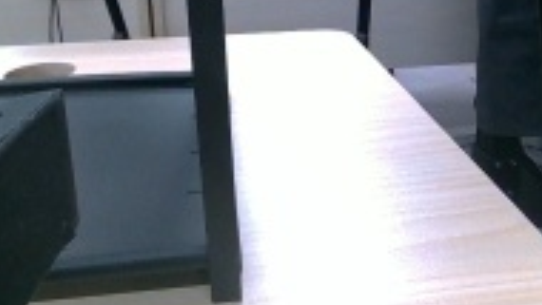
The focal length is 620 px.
1. Let me know the depth of the point at (369, 149). (Unit: cm) Format: JSON
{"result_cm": 29.8}
2. I want to know how far the point at (377, 106) is from the camera. (Unit: cm) Format: JSON
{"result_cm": 35.7}
3. Could you estimate how far the point at (67, 35) is from the camera? (Unit: cm) Format: JSON
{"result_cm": 154.3}
4. Distance, the point at (178, 141) to the point at (377, 106)? (Unit: cm) Format: JSON
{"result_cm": 12.0}
